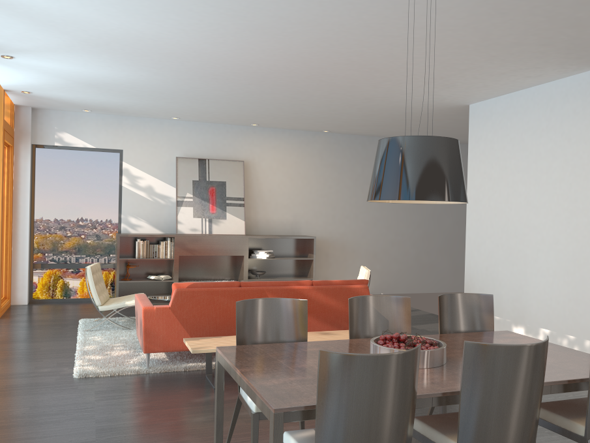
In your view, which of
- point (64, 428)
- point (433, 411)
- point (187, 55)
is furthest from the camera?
point (187, 55)

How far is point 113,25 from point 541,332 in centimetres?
562

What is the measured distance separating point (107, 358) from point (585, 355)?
4360 mm

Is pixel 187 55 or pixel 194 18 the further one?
pixel 187 55

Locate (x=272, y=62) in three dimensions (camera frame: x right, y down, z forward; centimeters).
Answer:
(-24, -170, 621)

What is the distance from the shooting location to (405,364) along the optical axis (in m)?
2.34

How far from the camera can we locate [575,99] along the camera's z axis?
6289mm

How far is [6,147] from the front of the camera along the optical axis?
29.5ft

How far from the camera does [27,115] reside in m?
9.30

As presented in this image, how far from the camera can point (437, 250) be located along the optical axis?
472 inches

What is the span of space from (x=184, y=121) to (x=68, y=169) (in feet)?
6.91

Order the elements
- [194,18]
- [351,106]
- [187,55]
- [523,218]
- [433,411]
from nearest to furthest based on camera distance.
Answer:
[433,411]
[194,18]
[187,55]
[523,218]
[351,106]

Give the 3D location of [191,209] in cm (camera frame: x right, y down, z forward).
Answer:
(-178, -21, 1001)

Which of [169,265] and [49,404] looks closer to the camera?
[49,404]

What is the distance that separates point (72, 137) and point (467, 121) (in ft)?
21.4

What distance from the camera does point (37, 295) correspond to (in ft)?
31.4

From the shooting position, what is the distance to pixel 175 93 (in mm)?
7953

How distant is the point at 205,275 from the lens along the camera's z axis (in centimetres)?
973

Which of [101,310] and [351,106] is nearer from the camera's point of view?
[101,310]

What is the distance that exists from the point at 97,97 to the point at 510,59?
5652 millimetres

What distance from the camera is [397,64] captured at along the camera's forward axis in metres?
6.13

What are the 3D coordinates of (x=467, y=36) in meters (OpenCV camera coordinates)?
(1.54, -1.65, 5.12)

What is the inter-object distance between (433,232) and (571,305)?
226 inches
